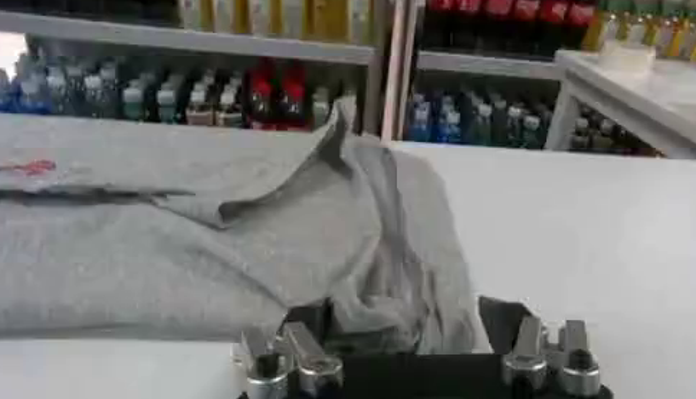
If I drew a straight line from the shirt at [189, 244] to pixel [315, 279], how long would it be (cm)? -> 7.6
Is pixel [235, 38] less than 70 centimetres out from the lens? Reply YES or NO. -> NO
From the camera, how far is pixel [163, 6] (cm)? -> 110.1
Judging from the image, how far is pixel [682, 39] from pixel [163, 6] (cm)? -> 126.6
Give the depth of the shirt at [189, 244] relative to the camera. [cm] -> 27.1
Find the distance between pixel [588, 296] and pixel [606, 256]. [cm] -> 5.1
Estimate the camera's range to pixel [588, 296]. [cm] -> 25.3
